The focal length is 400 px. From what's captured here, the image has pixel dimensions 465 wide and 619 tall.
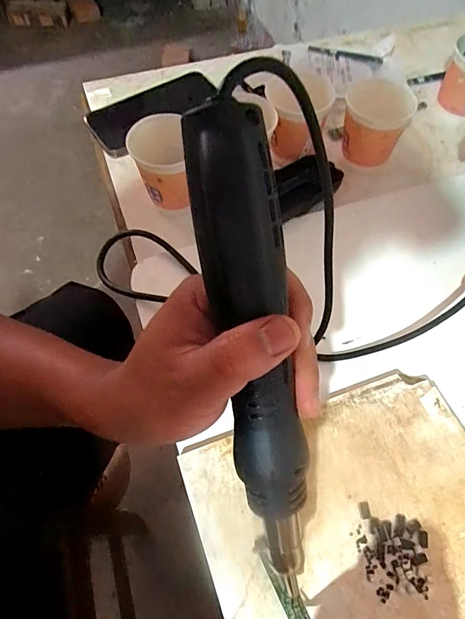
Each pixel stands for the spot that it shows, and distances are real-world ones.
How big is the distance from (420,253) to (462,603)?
0.951 ft

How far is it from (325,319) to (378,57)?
445 millimetres

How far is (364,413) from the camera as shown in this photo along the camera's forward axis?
0.304 metres

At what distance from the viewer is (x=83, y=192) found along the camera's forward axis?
4.520 feet

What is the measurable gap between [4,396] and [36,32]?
2033mm

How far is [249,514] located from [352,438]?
94 millimetres

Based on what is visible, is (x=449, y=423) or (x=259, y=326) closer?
(x=259, y=326)

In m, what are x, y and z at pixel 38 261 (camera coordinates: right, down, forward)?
(-0.570, -0.136, 1.239)

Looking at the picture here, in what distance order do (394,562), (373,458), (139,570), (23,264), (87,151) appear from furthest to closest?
(87,151)
(23,264)
(139,570)
(373,458)
(394,562)

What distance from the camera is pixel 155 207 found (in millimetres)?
420

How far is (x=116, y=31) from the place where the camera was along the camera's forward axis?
166.2 centimetres

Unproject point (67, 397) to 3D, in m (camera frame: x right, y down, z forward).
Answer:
(-0.096, 0.052, 0.239)

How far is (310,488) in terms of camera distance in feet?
0.906

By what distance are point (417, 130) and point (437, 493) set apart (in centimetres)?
41.9

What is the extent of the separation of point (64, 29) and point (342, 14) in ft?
3.784

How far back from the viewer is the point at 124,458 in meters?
0.783

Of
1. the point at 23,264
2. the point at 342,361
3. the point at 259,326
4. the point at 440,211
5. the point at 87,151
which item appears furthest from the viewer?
the point at 87,151

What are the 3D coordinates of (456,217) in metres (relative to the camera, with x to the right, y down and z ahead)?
(0.231, -0.095, 0.413)

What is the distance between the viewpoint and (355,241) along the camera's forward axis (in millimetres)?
399

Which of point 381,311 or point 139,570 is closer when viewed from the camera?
point 381,311

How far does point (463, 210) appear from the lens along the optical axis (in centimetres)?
41.6

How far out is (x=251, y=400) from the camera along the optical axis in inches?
7.39
